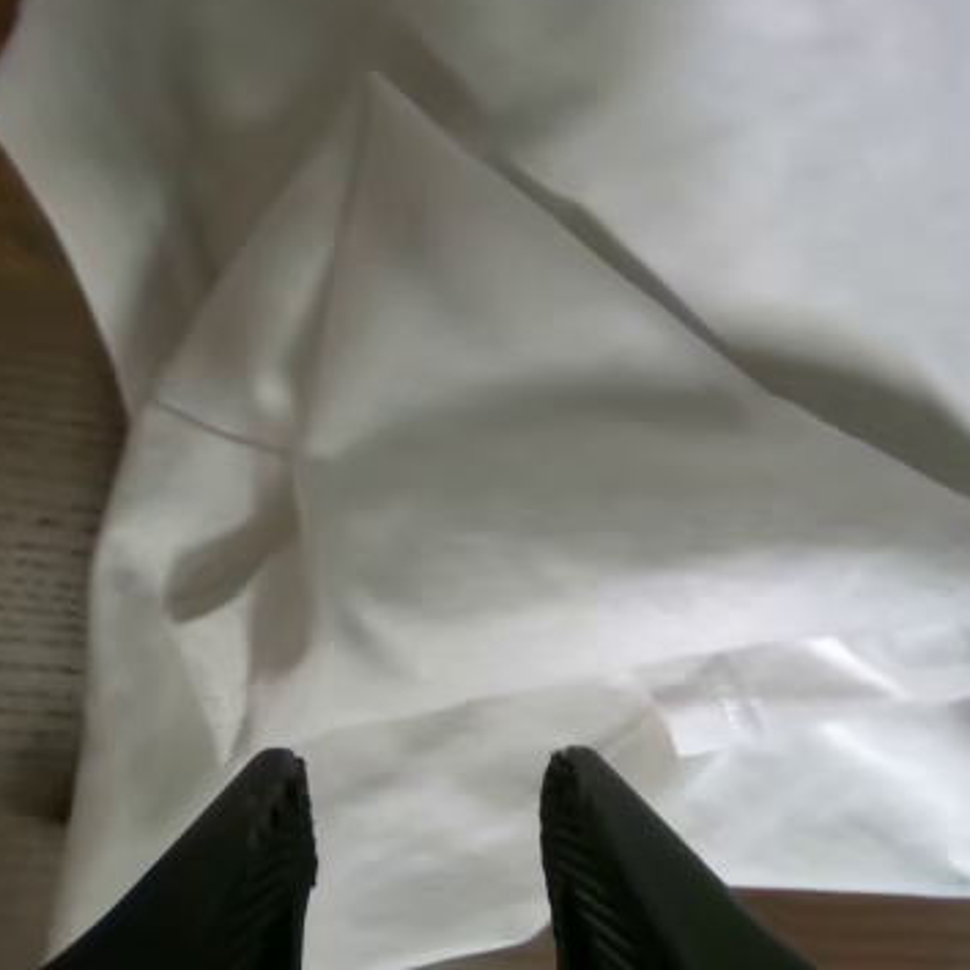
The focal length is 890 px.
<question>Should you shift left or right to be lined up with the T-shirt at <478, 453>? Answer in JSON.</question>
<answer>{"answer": "right"}</answer>
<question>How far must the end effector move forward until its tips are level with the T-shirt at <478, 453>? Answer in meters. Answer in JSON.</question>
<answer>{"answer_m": 0.091}</answer>
